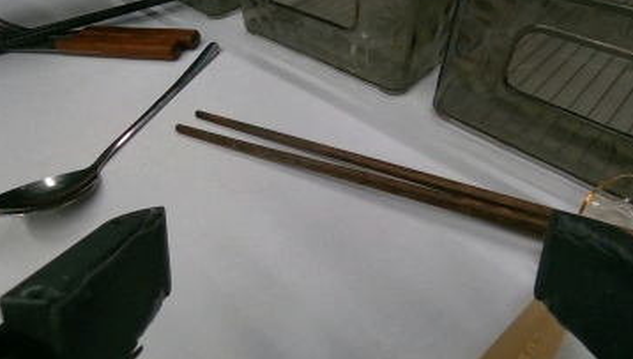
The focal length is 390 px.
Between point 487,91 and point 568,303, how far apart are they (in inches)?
5.46

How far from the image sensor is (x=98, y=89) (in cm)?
26.0

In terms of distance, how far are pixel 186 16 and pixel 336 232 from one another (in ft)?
0.855

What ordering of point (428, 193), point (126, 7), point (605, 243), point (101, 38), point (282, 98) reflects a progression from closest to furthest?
1. point (605, 243)
2. point (428, 193)
3. point (282, 98)
4. point (101, 38)
5. point (126, 7)

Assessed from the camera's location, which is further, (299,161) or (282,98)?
(282,98)

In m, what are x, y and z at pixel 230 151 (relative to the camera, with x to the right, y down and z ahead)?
(-0.047, -0.015, 0.209)

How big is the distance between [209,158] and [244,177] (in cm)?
2.6

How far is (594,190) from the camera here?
0.569 ft

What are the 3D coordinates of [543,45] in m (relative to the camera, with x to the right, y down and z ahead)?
(0.155, -0.092, 0.266)

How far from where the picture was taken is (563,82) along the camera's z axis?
23.5 centimetres

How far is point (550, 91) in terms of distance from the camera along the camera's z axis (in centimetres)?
22.9

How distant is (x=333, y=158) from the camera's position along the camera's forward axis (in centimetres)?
20.0

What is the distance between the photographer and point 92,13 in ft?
1.043

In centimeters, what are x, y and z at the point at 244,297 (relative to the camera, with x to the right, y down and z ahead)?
(-2.8, 4.7, 15.0)

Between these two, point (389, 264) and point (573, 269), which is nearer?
point (573, 269)

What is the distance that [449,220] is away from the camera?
17.0cm

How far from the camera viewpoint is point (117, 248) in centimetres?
6.5

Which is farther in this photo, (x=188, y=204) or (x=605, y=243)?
(x=188, y=204)

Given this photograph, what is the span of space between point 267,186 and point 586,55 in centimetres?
22.7

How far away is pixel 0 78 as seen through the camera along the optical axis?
0.278 m

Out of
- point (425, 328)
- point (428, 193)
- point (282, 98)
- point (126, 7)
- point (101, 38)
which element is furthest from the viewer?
point (126, 7)

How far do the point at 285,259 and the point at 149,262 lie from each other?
9.1 cm

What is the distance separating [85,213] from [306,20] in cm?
17.2
